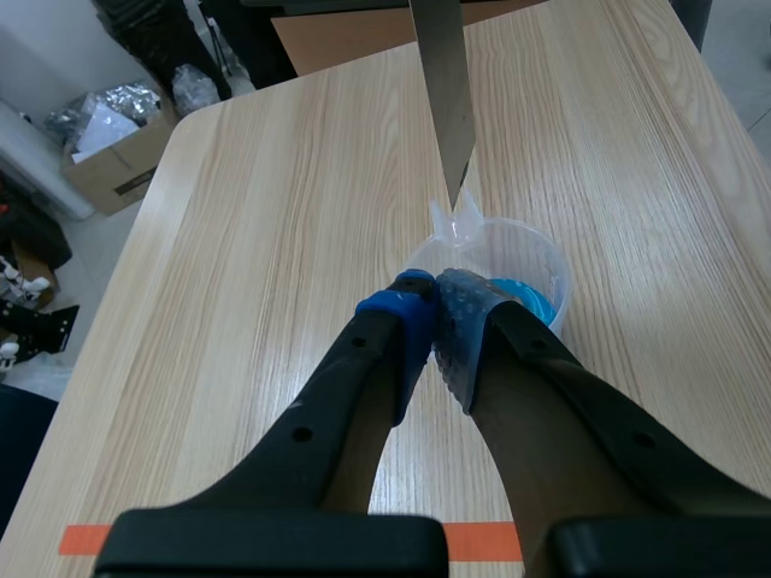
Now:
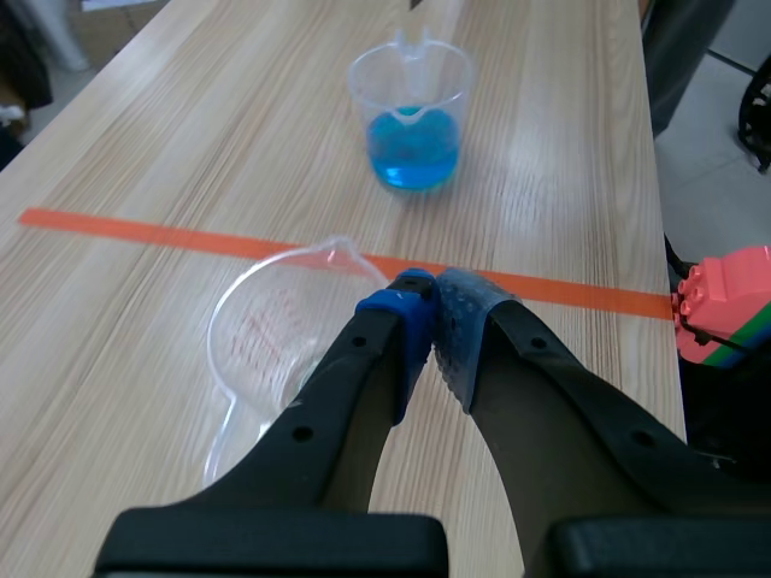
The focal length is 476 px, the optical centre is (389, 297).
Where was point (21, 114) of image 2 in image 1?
[48, 282]
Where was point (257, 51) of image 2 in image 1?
[257, 222]
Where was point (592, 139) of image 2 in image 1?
[715, 242]
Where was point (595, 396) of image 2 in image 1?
on the gripper
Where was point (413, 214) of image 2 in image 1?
hidden
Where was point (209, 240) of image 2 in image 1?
hidden
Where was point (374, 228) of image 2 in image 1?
[483, 469]
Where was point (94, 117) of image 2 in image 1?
[108, 368]
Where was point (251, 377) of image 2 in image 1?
out of view
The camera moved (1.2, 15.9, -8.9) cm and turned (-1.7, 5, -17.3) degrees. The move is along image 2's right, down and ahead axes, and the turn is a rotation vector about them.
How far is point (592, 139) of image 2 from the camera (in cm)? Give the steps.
Same point in image 1: (715, 242)
Lens distortion: small
Without the rotation = (715, 242) rotated by (1.7, -5, 17.3) degrees = (662, 320)
Parallax in y = 320 - 139 = 181 px
Pixels from centre = 320 - 297 = 23 px
Depth = (focal length × move down - pixels from centre × move ahead) / parallax = (476 × 15.9 - 23 × (-8.9)) / 181 = (7568.4 - (-204.7)) / 181 = 7773.1 / 181 = 42.9 cm
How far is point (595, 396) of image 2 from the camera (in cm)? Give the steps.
Same point in image 1: it moves with the camera, so can't triangulate
Depth by eye ≈ 6.6 cm
